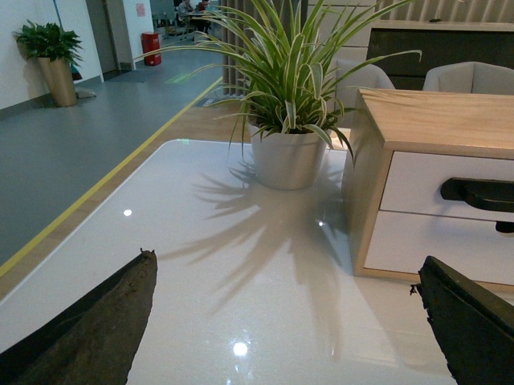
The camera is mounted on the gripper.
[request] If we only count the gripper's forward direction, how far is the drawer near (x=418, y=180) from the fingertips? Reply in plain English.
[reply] 253mm along the approach axis.
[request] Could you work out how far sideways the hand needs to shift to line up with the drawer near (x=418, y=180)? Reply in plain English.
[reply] That's 179mm right.
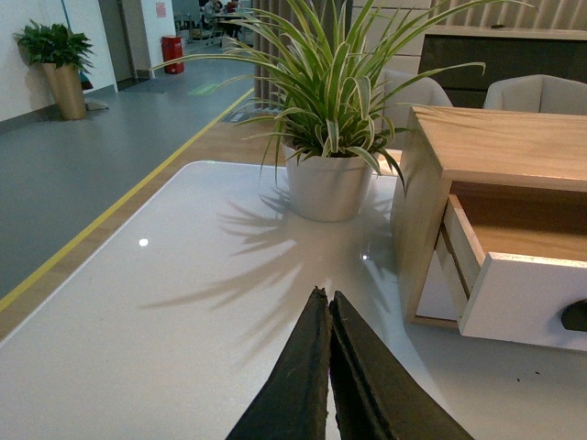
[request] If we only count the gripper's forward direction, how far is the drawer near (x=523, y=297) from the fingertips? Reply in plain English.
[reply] 122mm along the approach axis.
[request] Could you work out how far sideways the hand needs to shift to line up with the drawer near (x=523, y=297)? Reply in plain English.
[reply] That's 157mm right.
